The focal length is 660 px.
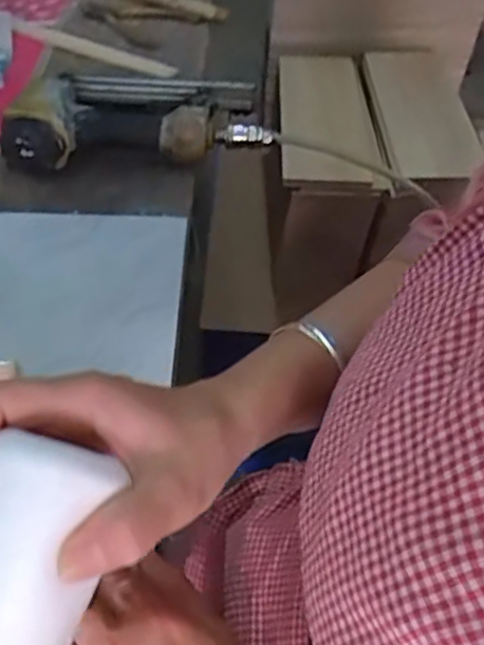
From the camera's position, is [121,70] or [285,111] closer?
[121,70]

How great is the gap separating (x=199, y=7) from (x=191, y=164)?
337 mm

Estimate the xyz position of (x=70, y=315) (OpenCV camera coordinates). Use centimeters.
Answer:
(-13.7, -0.6, 51.3)

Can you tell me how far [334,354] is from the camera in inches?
14.75

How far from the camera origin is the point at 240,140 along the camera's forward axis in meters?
0.634

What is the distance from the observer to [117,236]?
1.879 ft

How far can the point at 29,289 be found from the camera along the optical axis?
1.724 feet

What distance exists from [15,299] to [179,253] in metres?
0.140

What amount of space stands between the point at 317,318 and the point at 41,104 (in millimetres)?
363

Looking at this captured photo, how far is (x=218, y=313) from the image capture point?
3.450ft

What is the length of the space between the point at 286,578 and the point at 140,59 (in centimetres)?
61.4

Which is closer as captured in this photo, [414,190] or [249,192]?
[414,190]

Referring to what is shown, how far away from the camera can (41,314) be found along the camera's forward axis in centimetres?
51.1

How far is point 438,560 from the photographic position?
176 mm

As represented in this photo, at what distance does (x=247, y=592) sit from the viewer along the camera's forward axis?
1.279 feet

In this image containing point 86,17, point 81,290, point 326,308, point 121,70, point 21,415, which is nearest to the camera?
point 21,415

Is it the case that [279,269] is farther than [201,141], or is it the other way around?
[279,269]

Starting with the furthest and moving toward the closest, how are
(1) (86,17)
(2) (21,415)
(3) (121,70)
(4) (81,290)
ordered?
(1) (86,17)
(3) (121,70)
(4) (81,290)
(2) (21,415)

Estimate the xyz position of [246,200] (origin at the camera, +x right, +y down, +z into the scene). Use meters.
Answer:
(0.003, -0.177, 0.971)

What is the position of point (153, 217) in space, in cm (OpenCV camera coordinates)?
(-8.0, -9.4, 58.4)

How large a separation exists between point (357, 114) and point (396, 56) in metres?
0.098

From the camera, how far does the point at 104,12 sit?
2.759ft

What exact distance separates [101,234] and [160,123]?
12.9 centimetres
